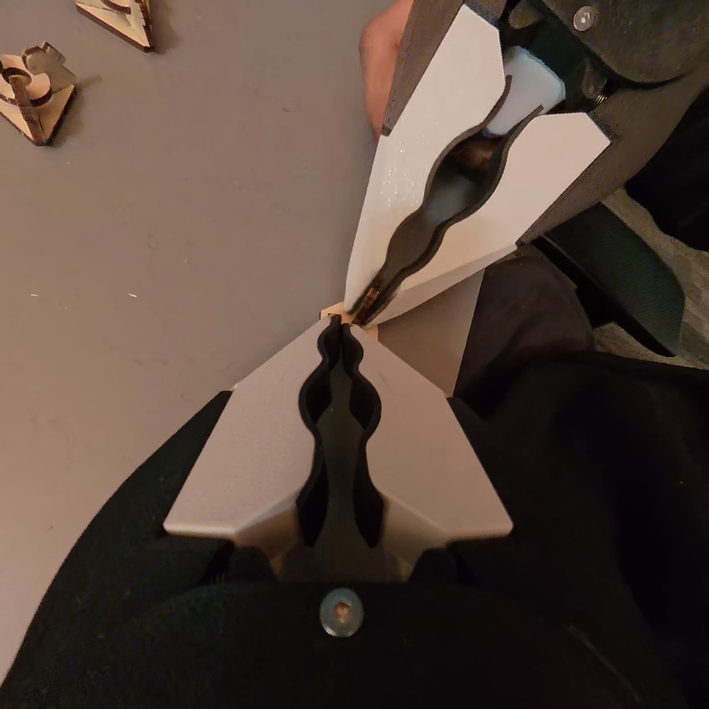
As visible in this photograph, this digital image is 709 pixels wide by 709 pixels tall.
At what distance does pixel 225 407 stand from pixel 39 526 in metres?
0.070

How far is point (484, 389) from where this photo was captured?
0.674ft

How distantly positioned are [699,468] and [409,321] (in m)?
0.143

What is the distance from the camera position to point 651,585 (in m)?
0.148

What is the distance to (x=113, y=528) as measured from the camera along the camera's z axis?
0.063 m

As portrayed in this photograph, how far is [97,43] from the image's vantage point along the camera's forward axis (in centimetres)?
14.6

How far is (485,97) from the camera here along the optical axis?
11.9cm

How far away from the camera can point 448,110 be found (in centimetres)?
12.1

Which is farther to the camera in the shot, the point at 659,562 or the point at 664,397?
the point at 664,397

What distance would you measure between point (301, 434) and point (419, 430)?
0.090 ft

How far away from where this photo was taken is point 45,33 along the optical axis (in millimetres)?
139

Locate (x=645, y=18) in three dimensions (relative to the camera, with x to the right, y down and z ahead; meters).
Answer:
(0.083, -0.096, 0.108)

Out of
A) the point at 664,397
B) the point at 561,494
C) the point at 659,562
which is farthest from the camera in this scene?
the point at 664,397

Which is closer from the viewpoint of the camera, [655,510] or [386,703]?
[386,703]

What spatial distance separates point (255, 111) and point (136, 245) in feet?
0.284

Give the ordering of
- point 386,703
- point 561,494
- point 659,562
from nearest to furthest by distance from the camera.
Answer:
point 386,703 → point 659,562 → point 561,494

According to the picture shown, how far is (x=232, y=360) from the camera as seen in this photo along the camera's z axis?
0.448ft

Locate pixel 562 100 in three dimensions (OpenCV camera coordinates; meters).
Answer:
(0.073, -0.089, 0.132)

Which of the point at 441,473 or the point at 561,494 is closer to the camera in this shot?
the point at 441,473

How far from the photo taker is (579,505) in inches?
6.79

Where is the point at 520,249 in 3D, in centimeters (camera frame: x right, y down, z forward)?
(13.6, -8.6, 30.3)

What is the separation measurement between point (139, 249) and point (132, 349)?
0.124 ft

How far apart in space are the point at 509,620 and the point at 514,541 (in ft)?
0.053
